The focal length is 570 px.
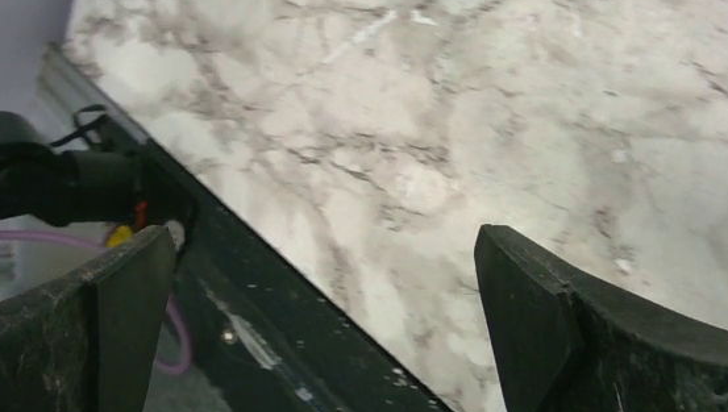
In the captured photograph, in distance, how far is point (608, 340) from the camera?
0.260 feet

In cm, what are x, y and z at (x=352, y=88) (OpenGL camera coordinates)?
(-0.7, 7.1, -34.3)

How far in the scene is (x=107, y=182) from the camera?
0.47 meters

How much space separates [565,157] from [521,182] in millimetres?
24

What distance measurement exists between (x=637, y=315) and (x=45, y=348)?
0.292ft

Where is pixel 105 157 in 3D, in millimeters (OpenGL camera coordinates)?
(-222, 42, -482)

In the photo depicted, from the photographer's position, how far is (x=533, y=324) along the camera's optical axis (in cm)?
10.9

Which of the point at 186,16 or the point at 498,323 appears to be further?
the point at 186,16

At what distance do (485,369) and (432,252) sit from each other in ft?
0.21

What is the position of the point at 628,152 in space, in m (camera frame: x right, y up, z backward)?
(0.111, 0.023, -0.240)

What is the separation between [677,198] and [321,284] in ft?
0.69

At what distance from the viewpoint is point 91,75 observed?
0.59 m

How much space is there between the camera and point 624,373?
7.5cm

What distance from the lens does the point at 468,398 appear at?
0.29 meters

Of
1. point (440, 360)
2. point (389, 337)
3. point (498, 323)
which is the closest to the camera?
point (498, 323)

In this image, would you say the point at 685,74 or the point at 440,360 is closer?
the point at 685,74

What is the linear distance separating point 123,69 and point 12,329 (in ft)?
1.72

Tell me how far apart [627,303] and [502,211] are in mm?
187

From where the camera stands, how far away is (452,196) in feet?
0.98

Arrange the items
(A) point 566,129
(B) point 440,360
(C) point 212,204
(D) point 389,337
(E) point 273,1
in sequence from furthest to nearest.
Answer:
(C) point 212,204, (E) point 273,1, (D) point 389,337, (B) point 440,360, (A) point 566,129

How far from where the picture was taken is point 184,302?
46.5 cm

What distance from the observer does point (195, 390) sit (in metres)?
0.46
